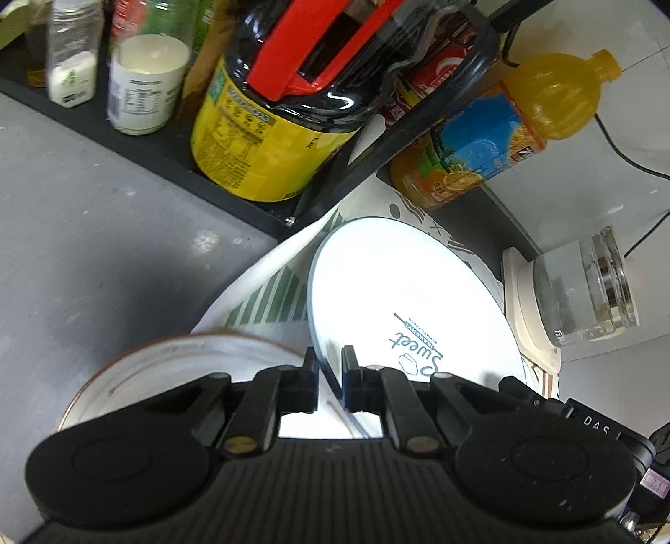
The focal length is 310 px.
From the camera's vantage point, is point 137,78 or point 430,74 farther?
point 430,74

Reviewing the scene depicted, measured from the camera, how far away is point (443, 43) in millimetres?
193

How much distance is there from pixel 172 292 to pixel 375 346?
5.16 inches

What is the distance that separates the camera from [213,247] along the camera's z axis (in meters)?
0.202

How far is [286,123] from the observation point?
140 mm

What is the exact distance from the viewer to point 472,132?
0.241 m

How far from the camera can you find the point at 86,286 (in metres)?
0.147

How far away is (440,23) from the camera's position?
0.598ft

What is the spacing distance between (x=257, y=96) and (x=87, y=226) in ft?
0.445

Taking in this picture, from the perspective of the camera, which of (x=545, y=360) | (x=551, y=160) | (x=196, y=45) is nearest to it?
(x=196, y=45)

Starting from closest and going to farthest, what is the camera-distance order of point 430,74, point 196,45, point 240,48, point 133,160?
point 240,48 < point 196,45 < point 133,160 < point 430,74

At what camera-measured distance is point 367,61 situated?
0.125 meters

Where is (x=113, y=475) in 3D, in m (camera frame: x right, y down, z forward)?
(-0.042, 0.038, 0.041)

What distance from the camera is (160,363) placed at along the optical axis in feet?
0.440

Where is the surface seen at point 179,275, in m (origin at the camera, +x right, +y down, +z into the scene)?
(-0.097, -0.002, 0.184)

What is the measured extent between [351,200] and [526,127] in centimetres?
17.5

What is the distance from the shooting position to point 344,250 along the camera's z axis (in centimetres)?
19.2

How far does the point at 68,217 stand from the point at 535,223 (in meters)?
0.557

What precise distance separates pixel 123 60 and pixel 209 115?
80mm

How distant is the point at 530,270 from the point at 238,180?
1.309 feet

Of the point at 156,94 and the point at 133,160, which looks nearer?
the point at 156,94

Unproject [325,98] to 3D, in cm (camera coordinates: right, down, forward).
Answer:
(-0.3, -9.0, 13.8)
